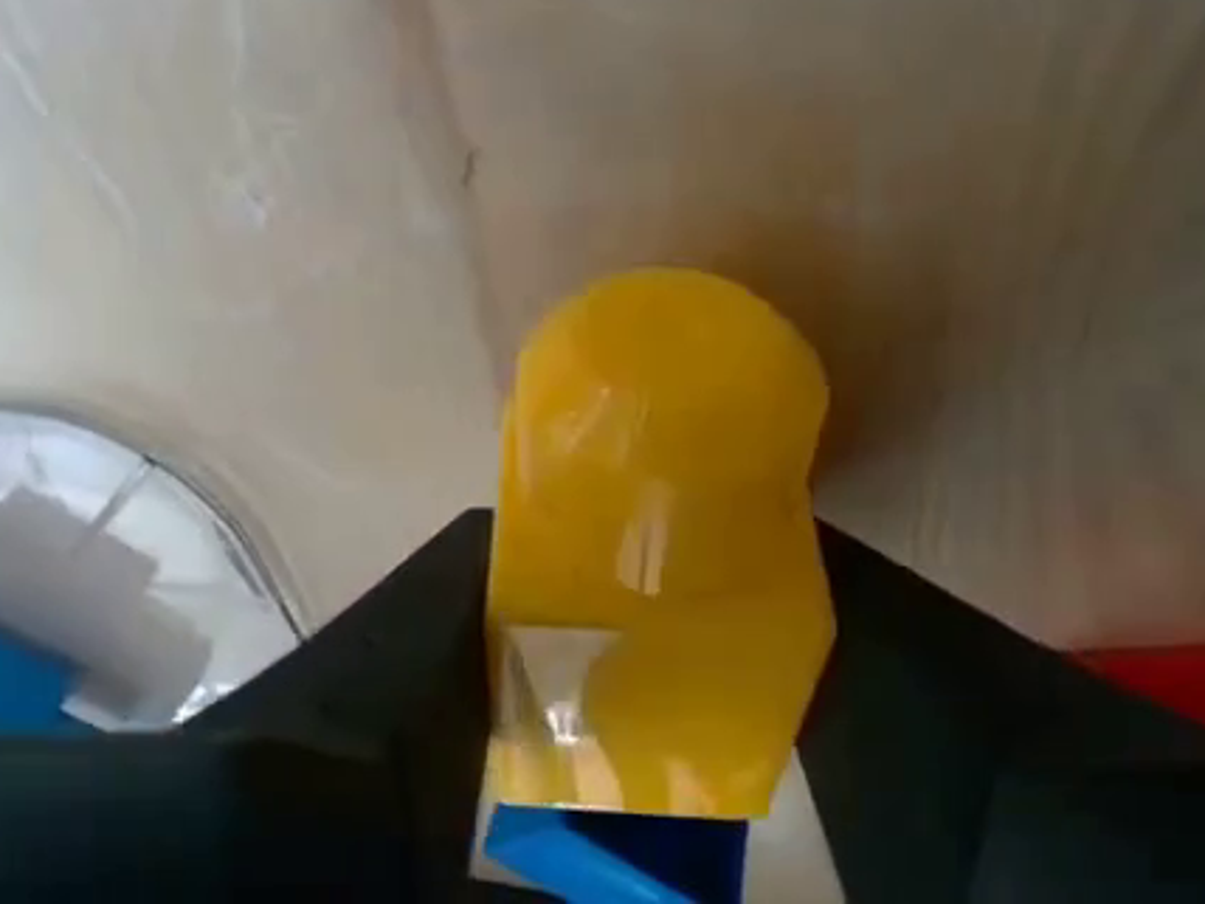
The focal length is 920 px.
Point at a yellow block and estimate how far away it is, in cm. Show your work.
Position in the image: (660, 598)
Endpoints: (496, 542), (815, 542)
Span in the image = 815 - 496 = 319 px
Real span ≈ 2.9 cm
Depth = focal length * real span / span in the image = 920 * 2.9 / 319 = 8.4 cm
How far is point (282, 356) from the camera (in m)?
0.116
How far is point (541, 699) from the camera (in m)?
0.086
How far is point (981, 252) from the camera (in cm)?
8.5
